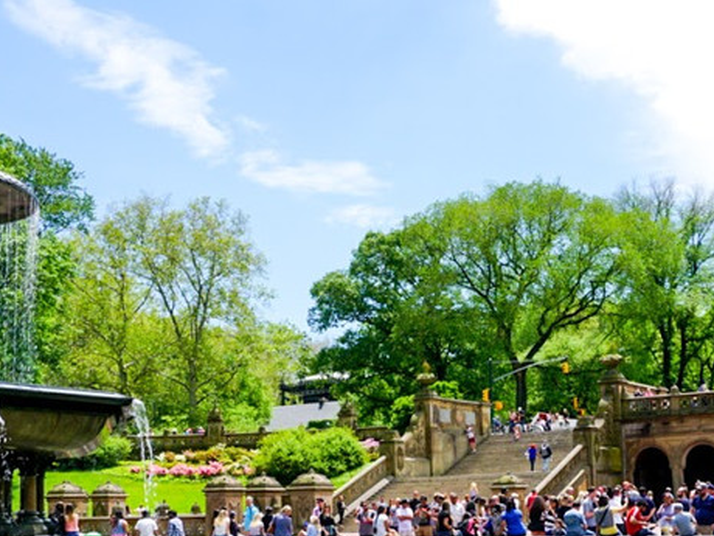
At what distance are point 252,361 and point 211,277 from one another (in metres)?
4.77

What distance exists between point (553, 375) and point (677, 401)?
16.6 metres

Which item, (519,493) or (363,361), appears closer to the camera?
(519,493)

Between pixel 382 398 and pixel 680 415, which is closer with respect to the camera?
pixel 680 415

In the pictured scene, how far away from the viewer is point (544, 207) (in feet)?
201

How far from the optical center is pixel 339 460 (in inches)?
1757

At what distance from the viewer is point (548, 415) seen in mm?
53227

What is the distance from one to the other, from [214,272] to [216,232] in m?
2.06

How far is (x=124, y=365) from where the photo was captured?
5711 centimetres

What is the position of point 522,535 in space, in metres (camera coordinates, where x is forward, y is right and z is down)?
(21.44, 3.14, 5.07)

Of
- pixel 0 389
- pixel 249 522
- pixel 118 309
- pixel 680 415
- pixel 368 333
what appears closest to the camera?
pixel 0 389

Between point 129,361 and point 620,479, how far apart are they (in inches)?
995

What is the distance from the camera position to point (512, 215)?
202 feet

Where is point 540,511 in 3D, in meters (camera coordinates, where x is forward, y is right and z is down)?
(22.98, 3.74, 4.95)

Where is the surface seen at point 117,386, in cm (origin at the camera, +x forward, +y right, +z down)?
(5671, -1188, 586)

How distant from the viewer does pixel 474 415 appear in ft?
164

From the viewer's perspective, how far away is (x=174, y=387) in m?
58.7

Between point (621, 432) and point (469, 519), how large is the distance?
74.8 ft

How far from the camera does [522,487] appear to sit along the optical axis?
39.2m

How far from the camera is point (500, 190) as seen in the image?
62.6m

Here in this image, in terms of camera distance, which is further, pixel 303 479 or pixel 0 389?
pixel 303 479

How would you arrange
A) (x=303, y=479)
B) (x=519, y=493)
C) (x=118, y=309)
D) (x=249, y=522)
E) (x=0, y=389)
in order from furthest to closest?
(x=118, y=309) > (x=519, y=493) > (x=303, y=479) > (x=249, y=522) > (x=0, y=389)

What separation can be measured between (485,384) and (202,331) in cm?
1555
